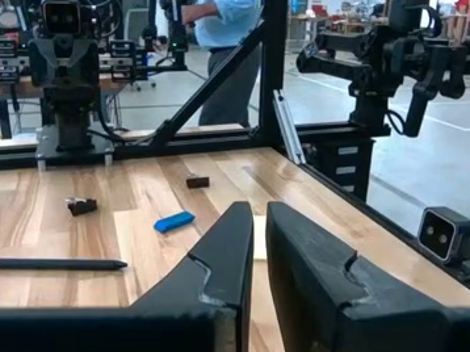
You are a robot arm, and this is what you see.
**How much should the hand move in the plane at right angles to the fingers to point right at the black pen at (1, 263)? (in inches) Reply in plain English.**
In the wrist camera view, aligning the jaws with the black pen at (1, 263) takes a move of 9.5 inches left and 7.9 inches down.

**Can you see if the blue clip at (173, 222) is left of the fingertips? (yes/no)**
Yes.

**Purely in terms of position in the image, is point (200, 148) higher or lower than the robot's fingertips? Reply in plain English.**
Point (200, 148) is higher in the image.

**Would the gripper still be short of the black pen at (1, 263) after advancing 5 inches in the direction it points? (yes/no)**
Yes.

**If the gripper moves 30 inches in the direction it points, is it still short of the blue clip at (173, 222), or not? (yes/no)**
No.

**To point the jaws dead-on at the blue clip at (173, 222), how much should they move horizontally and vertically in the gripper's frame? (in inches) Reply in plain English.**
To center the blue clip at (173, 222) on the tool axis, the gripper moves 3.0 inches left and 8.1 inches down.

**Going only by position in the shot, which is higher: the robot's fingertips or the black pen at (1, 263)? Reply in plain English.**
The robot's fingertips are higher in the shot.

